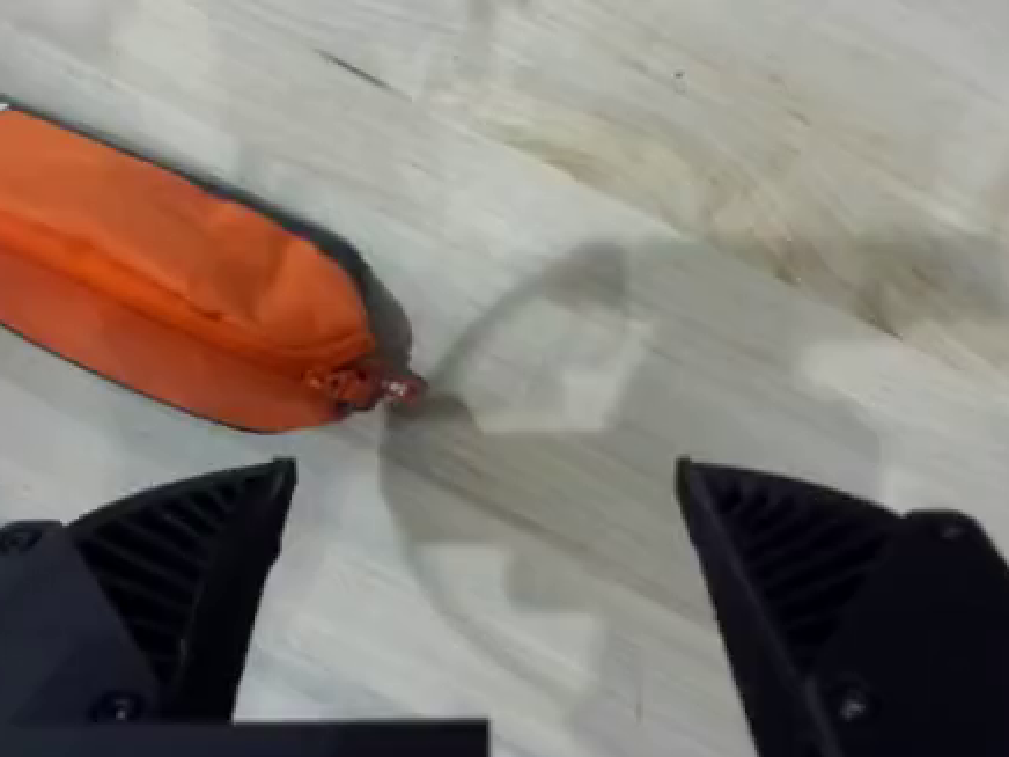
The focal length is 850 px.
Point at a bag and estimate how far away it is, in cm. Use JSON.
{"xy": [75, 244], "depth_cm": 27.0}
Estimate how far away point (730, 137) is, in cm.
32.4
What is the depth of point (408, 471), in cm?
35.3
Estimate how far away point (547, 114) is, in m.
0.329
